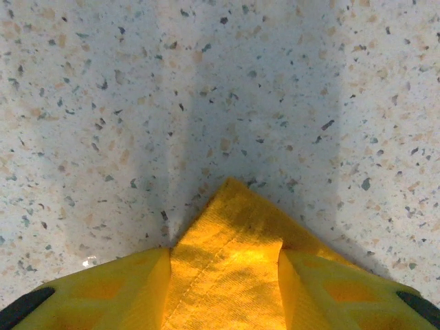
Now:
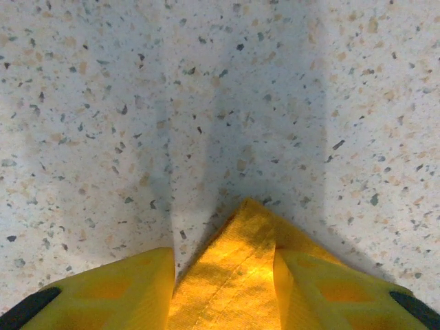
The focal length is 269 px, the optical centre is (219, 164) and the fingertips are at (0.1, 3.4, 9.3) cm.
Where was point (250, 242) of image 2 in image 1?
[231, 224]
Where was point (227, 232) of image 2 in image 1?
[207, 213]
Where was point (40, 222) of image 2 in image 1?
[20, 199]
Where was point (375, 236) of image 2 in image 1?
[367, 222]
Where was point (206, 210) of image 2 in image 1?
[188, 190]
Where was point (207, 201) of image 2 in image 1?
[189, 181]
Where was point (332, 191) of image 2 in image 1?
[320, 174]
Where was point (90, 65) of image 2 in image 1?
[69, 38]
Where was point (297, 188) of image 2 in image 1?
[283, 169]
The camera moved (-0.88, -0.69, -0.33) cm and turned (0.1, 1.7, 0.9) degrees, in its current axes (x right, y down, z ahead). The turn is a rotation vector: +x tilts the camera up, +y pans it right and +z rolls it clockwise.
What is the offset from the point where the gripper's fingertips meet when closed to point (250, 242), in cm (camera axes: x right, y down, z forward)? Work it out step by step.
Same point in image 1: (231, 224)
Lens distortion: small
Corrected for the turn = (231, 224) rotated by (-0.1, -1.7, -0.9) degrees = (224, 224)
Shift in x = 224 - 250 = -26 px
Pixels from centre = 224 - 219 = 5 px
Depth = (focal length × move right - pixels from centre × move ahead) / shift = (269 × (-0.88) - 5 × (-0.33)) / (-26) = (-236.72 - (-1.65)) / (-26) = -235.07 / (-26) = 9.0 cm
Right of the camera = (x - centre x) × depth / focal length = (250 - 219) × 9.0 / 269 = 1.0 cm
Down from the camera = (y - centre y) × depth / focal length = (242 - 164) × 9.0 / 269 = 2.6 cm
Offset = (right, down, depth) - fingertips = (1.0, 2.6, 9.0) - (0.1, 3.4, 9.3) = (0.9, -0.8, -0.3) cm
Would the fingertips close on that exact spot? yes
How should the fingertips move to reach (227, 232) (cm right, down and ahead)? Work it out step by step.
Same point in image 1: (207, 213)
Lens distortion: small
Corrected for the turn = (207, 213) rotated by (-0.1, -1.7, -0.9) degrees = (200, 214)
Shift in x = 200 - 227 = -27 px
Pixels from centre = 200 - 219 = -19 px
Depth = (focal length × move right - pixels from centre × move ahead) / shift = (269 × (-0.88) - (-19) × (-0.33)) / (-27) = (-236.72 - 6.27) / (-27) = -242.99 / (-27) = 9.0 cm
Right of the camera = (x - centre x) × depth / focal length = (227 - 219) × 9.0 / 269 = 0.3 cm
Down from the camera = (y - centre y) × depth / focal length = (232 - 164) × 9.0 / 269 = 2.3 cm
Offset = (right, down, depth) - fingertips = (0.3, 2.3, 9.0) - (0.1, 3.4, 9.3) = (0.2, -1.1, -0.3) cm
Would the fingertips close on that exact spot? maybe
